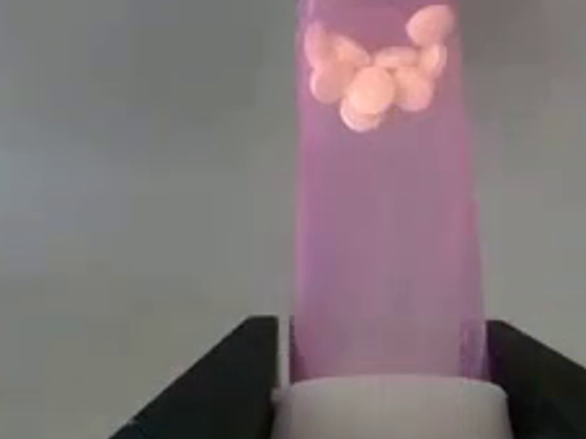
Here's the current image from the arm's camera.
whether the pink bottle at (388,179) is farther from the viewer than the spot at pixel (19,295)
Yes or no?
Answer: No.
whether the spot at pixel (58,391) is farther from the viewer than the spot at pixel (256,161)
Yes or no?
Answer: Yes.
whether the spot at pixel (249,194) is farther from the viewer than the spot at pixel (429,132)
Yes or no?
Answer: Yes.
